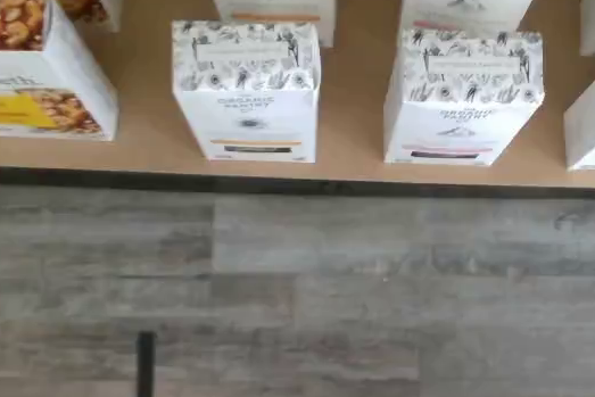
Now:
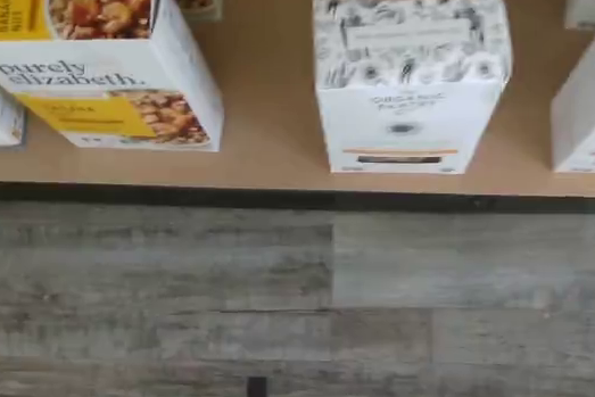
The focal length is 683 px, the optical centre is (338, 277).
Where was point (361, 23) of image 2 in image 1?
[208, 42]
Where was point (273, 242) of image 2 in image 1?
[162, 220]
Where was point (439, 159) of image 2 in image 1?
[289, 150]
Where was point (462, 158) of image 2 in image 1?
[307, 149]
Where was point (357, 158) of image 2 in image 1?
[224, 148]
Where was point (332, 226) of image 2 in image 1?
[213, 206]
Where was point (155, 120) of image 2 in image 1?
[54, 113]
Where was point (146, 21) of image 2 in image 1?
[39, 37]
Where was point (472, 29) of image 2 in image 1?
[290, 49]
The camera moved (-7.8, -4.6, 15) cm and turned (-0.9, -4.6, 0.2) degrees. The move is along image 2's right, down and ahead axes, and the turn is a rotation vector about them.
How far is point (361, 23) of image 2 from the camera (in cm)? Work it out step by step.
Match in image 1: (208, 42)
Lens distortion: small
Without the rotation = (208, 42) rotated by (0.9, 4.6, -0.2) degrees = (263, 33)
Shift in x = 263 - 361 = -98 px
Pixels from centre = 263 - 338 = -75 px
Depth = (focal length · move right - pixels from centre · move ahead) / shift = (683 · (-7.8) - (-75) · 15) / (-98) = (-5327.4 - (-1125)) / (-98) = -4202.4 / (-98) = 42.9 cm
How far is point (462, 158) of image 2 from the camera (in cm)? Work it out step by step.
Match in image 1: (307, 149)
Lens distortion: small
Without the rotation = (307, 149) rotated by (0.9, 4.6, -0.2) degrees = (361, 138)
Shift in x = 361 - 462 = -101 px
Pixels from centre = 361 - 338 = 23 px
Depth = (focal length · move right - pixels from centre · move ahead) / shift = (683 · (-7.8) - 23 · 15) / (-101) = (-5327.4 - 345) / (-101) = -5672.4 / (-101) = 56.2 cm
